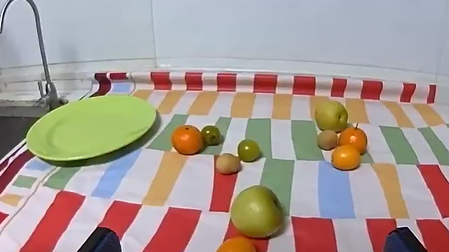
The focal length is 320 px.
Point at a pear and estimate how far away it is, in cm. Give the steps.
Position in the image: (331, 116)
Edge pixels: (314, 116), (348, 116)
Apparent size = 348 - 314 = 34 px
True size ≈ 5.1 cm
Depth = focal length * true size / apparent size = 320 * 5.1 / 34 = 48.0 cm
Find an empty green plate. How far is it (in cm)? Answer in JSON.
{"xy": [93, 129], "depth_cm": 47.4}
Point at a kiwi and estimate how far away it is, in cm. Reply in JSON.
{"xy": [228, 164], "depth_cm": 38.1}
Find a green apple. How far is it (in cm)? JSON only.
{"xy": [256, 211], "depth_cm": 28.0}
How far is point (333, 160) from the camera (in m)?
0.395
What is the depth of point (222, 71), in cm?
61.5
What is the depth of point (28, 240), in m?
0.268
